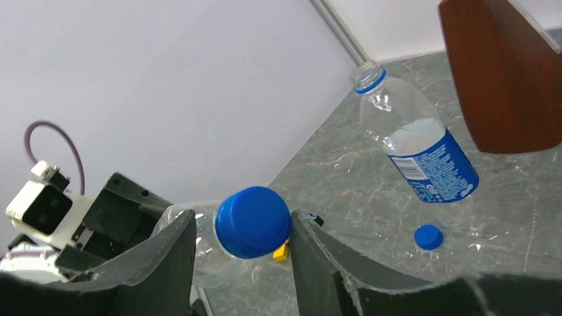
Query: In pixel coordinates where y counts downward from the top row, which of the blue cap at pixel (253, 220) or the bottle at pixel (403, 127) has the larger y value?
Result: the blue cap
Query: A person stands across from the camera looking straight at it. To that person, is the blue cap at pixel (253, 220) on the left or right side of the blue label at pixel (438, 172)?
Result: right
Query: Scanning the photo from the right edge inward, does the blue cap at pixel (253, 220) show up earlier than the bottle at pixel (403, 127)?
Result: no
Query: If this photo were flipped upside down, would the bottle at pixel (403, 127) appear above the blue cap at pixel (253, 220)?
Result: no
